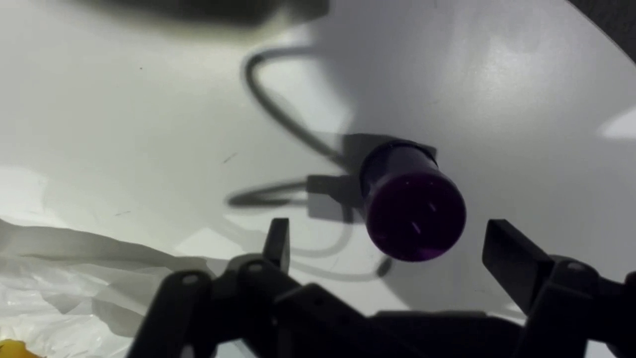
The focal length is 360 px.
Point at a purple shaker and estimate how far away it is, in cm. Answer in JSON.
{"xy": [414, 200], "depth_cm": 15.8}
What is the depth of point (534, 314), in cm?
8.8
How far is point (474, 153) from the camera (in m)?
0.211
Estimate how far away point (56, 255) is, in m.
0.254
